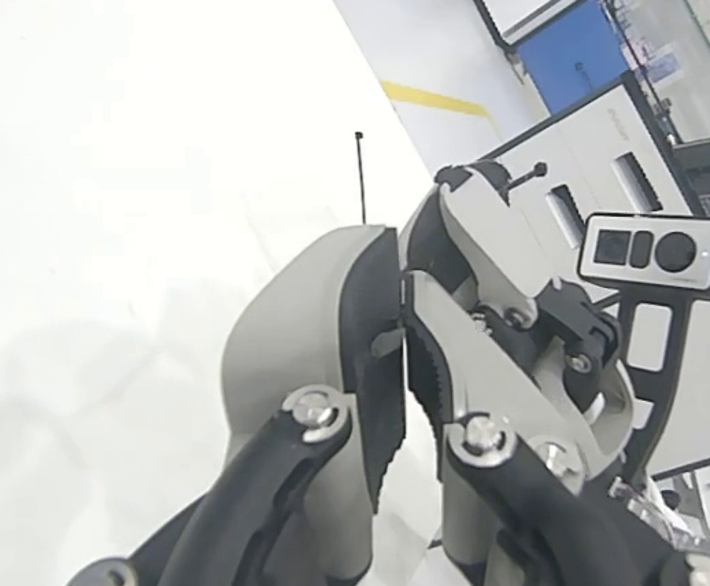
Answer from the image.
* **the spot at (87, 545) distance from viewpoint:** 20.7 centimetres
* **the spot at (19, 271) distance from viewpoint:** 22.9 centimetres
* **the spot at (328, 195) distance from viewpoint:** 43.1 centimetres
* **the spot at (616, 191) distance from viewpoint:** 104.5 centimetres
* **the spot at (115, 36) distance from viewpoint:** 32.5 centimetres
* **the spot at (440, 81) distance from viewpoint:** 285.0 centimetres
